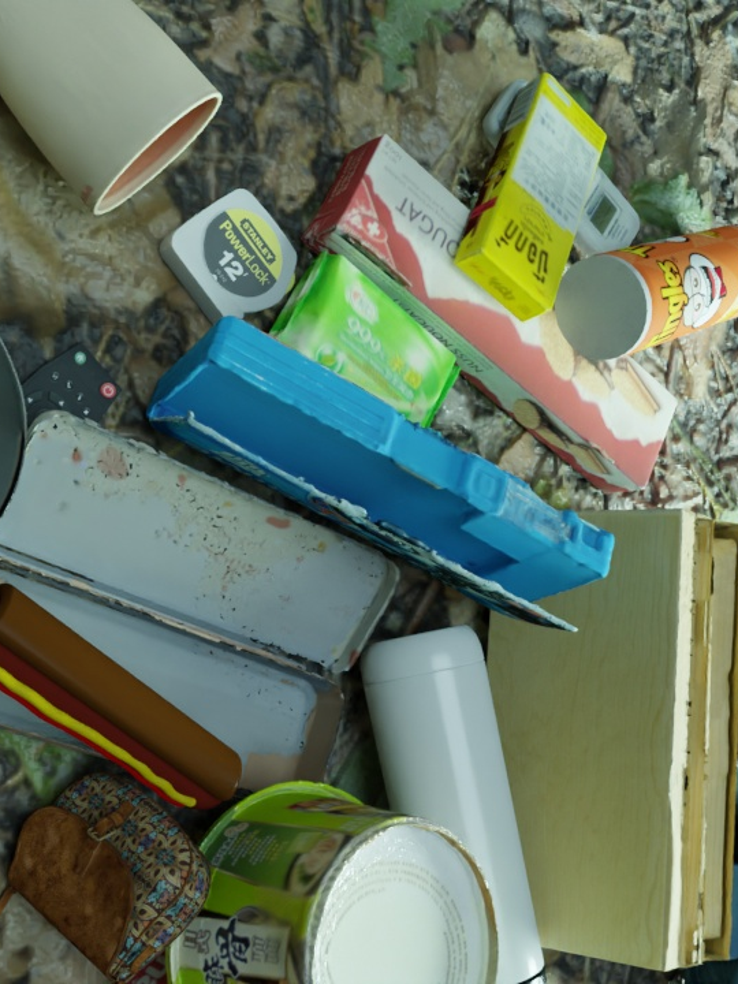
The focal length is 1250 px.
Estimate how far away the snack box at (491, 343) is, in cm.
76.5
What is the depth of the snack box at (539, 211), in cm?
75.1
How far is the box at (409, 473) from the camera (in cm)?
65.2
